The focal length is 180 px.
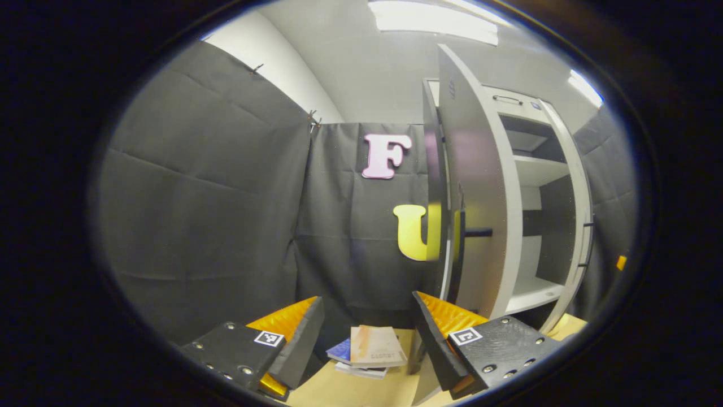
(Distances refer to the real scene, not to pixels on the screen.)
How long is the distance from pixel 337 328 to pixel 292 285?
389 mm

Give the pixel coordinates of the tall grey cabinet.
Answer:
[511,186]

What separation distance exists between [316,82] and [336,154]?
5.350 ft

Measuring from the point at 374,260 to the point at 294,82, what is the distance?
6.237 ft

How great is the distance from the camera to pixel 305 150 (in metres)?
1.038

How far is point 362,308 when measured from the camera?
791 mm

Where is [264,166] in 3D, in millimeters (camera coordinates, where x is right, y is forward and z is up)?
(-459, 743, 212)

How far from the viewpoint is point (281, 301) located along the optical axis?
0.707 meters

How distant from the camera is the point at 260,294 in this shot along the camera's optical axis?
0.609m

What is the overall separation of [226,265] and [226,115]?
69.8 cm

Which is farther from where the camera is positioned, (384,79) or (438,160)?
(384,79)

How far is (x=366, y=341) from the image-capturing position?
478mm

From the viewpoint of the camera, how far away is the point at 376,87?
1.910 meters

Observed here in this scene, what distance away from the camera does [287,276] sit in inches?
30.50

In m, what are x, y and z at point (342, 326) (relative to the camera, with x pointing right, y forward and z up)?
(-0.106, 0.791, -0.755)

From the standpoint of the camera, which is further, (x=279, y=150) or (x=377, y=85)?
(x=377, y=85)

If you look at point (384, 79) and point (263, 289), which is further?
point (384, 79)

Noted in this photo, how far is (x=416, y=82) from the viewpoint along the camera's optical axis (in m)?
1.672
